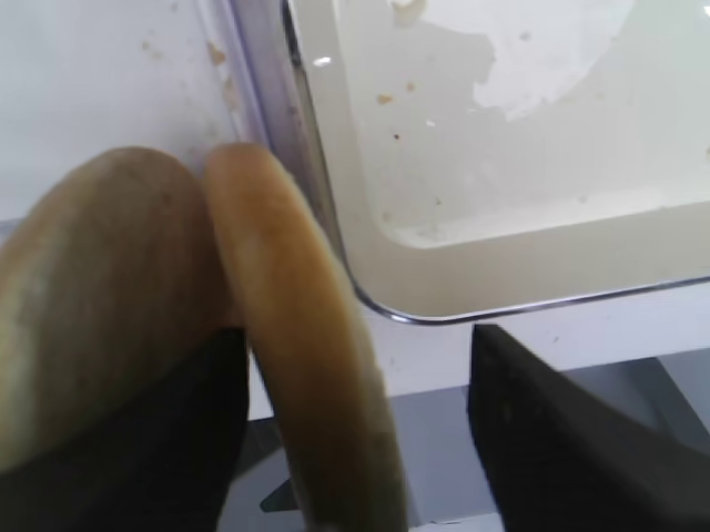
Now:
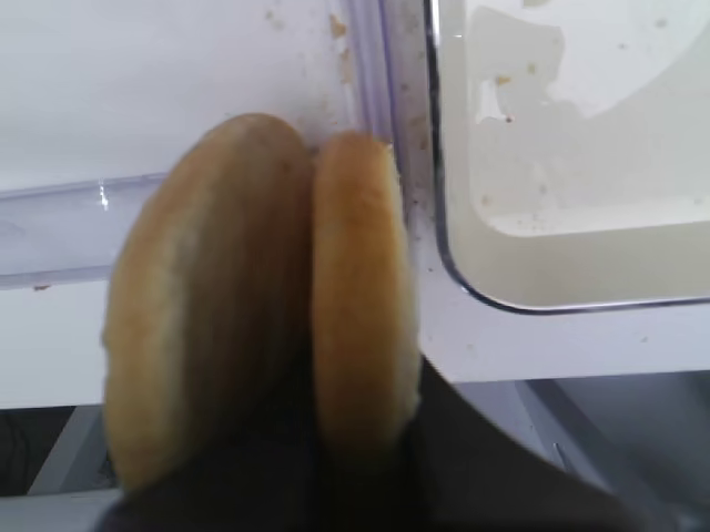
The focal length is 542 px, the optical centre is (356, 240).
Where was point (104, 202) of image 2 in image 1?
out of view
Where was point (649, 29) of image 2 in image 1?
[516, 42]
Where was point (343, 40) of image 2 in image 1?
[224, 67]
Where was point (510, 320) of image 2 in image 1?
[429, 331]
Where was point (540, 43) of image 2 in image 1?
[417, 62]
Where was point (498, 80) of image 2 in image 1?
[380, 99]
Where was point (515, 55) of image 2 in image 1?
[394, 75]
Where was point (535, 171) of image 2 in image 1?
[430, 184]
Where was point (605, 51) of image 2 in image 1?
[478, 66]
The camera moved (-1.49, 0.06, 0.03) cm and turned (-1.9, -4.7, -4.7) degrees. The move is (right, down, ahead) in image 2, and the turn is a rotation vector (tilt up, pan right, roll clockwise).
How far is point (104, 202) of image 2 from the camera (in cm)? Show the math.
In image 1: out of view, so can't triangulate
Depth ≈ 16.9 cm
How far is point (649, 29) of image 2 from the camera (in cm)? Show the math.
In image 1: (516, 42)
Lens distortion: small
Without the rotation = (516, 42) rotated by (1.9, 4.7, 4.7) degrees = (585, 31)
Disparity in x = 585 − 649 = -64 px
Pixels from centre = 585 − 356 = 229 px
Depth = (focal length × move right − pixels from centre × move ahead) ÷ disparity = (542 × (-1.49) − 229 × 0.03) ÷ (-64) = (-807.58 − 6.87) ÷ (-64) = -814.45 ÷ (-64) = 12.7 cm
